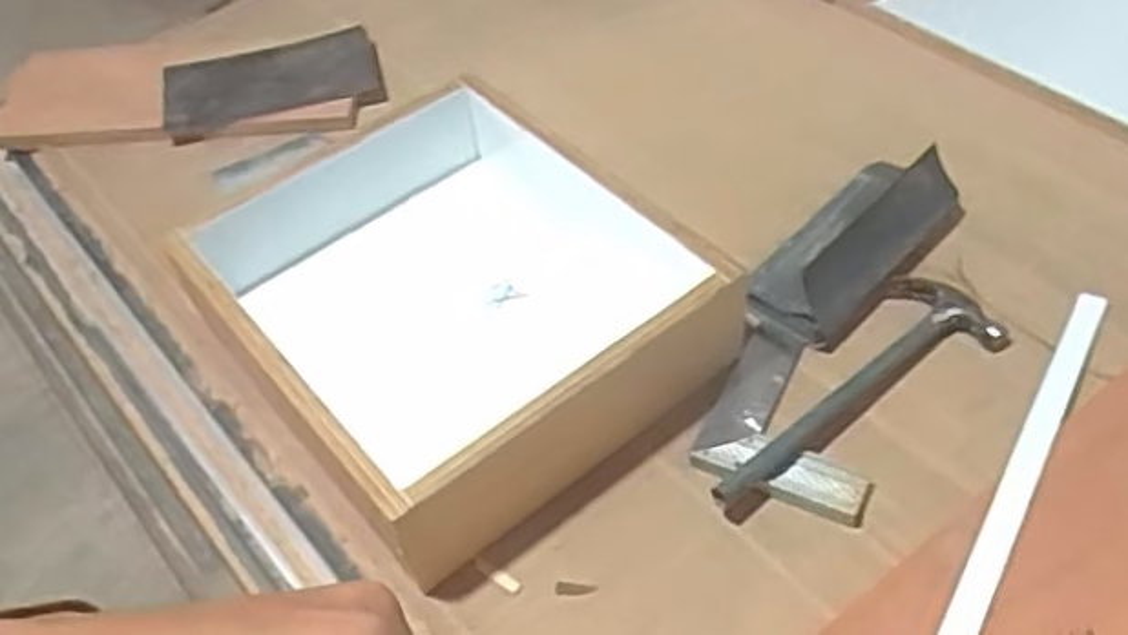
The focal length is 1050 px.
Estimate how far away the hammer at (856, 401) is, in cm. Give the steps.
Edge pixels: (711, 493), (1001, 326)
Real size parallel to the image plane ≈ 28.3 cm
Size in the image = sqrt((1001 - 711)^2 + (493 - 326)^2) = 335 px
Depth = focal length * real size / size in the image = 1050 * 28.3 / 335 = 88.7 cm
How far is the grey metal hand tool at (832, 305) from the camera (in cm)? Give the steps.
Edge pixels: (947, 174), (693, 447)
Real size parallel to the image plane ≈ 33.4 cm
Size in the image = sqrt((947 - 693)^2 + (447 - 174)^2) = 373 px
Depth = focal length * real size / size in the image = 1050 * 33.4 / 373 = 94.0 cm
